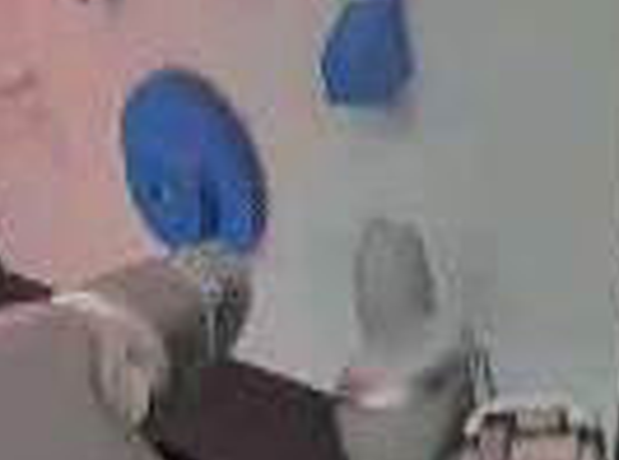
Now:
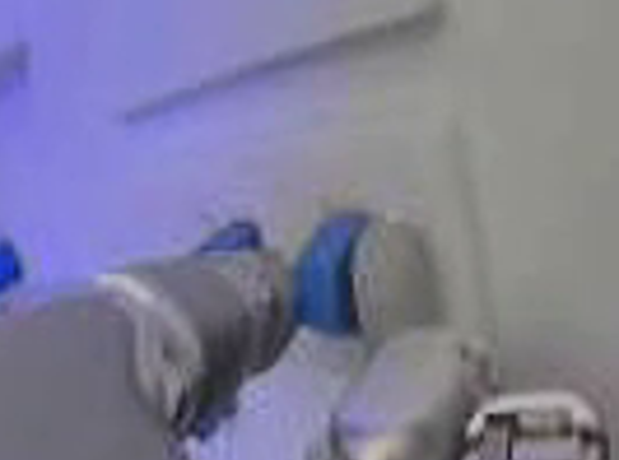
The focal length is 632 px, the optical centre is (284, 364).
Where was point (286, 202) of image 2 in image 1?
out of view
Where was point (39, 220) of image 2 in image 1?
out of view
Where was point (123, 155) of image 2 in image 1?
out of view
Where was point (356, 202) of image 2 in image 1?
out of view
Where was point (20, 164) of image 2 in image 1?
out of view
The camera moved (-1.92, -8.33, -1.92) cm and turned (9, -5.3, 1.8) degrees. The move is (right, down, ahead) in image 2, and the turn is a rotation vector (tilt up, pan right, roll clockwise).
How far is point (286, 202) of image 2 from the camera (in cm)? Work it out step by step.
In image 1: out of view, so can't triangulate
Depth ≈ 14.7 cm
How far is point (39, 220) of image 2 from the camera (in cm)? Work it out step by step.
In image 1: out of view, so can't triangulate
Depth ≈ 24.2 cm
